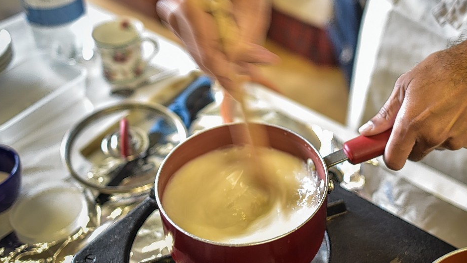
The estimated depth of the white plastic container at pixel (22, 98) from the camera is 0.880 meters.
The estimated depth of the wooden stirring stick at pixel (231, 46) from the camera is 0.688 meters.
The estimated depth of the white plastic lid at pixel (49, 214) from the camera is 0.755 meters.
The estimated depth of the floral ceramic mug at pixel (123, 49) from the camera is 0.917 meters.
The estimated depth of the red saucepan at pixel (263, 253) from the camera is 0.572 meters.
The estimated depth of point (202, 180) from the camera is 0.678 meters.
